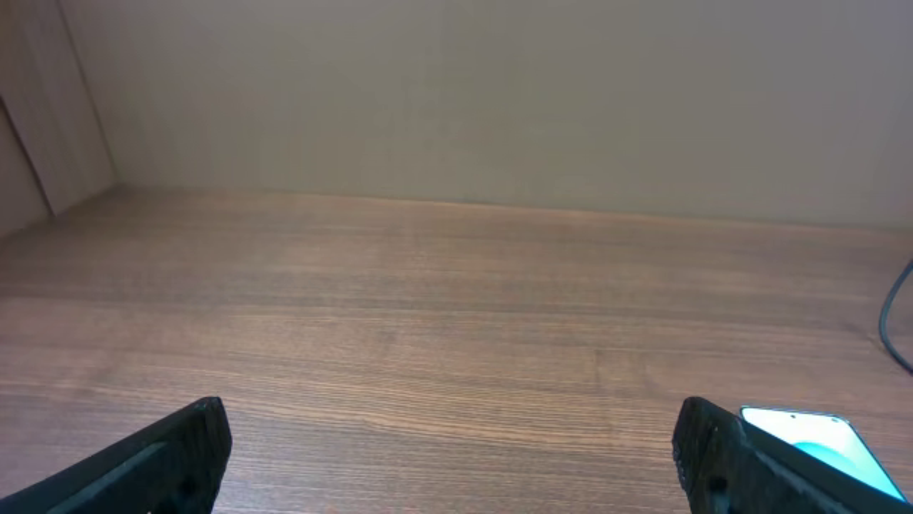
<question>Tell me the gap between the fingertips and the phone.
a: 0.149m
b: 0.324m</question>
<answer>b</answer>
